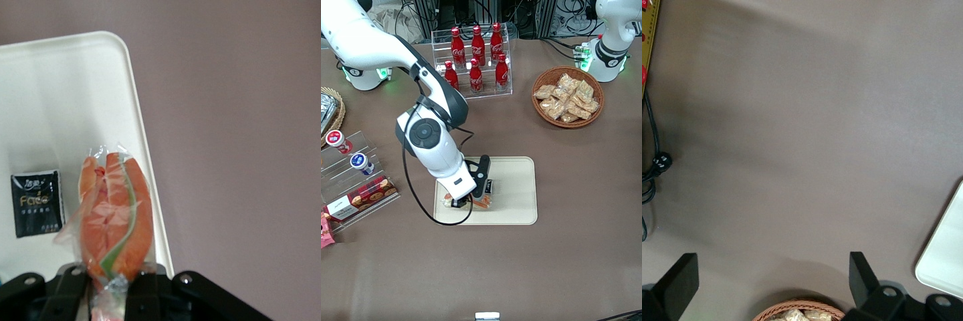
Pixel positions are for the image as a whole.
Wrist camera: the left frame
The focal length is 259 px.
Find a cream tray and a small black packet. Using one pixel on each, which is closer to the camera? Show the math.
Cream tray: at (4, 107), depth ≈ 32.6 cm
Small black packet: at (37, 203), depth ≈ 29.4 cm
Compare the depths: 29.4 < 32.6
Closer: small black packet
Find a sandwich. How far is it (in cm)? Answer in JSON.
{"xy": [116, 216], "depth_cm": 12.8}
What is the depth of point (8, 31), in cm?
33.3
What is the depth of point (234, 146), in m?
0.353
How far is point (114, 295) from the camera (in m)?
0.109
